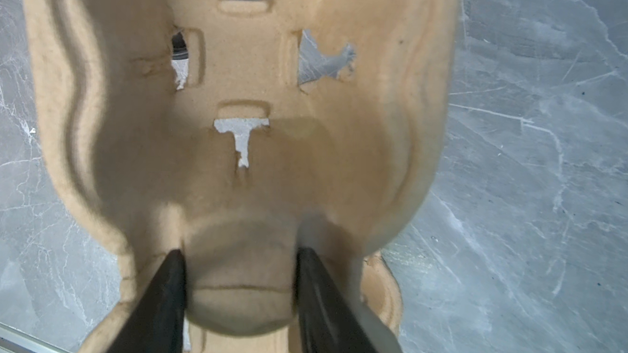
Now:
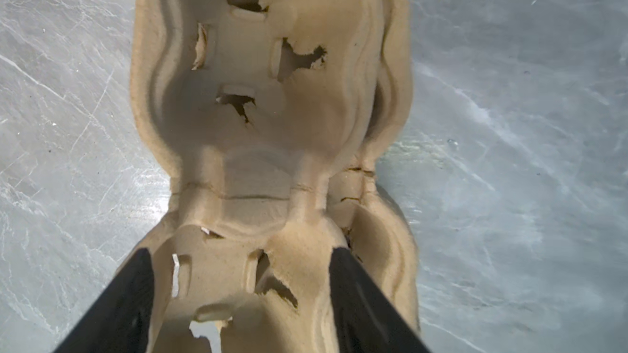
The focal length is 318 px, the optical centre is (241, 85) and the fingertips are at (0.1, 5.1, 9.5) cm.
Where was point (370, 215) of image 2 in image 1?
[373, 273]
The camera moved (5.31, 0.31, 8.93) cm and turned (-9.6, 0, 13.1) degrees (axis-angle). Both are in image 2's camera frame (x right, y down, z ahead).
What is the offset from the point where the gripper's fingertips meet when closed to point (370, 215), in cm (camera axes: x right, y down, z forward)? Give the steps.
In image 1: (373, 273)
Lens distortion: small, but non-square pixels can throw off triangulation
Depth by eye ≈ 14.9 cm
Right of the camera ≈ 6.0 cm
Down from the camera ≈ 5.7 cm
Offset = (right, down, depth) − fingertips = (6.0, 5.7, 14.9) − (0.1, 5.1, 9.5) = (5.9, 0.6, 5.4) cm
Is that point where the fingertips would close? no
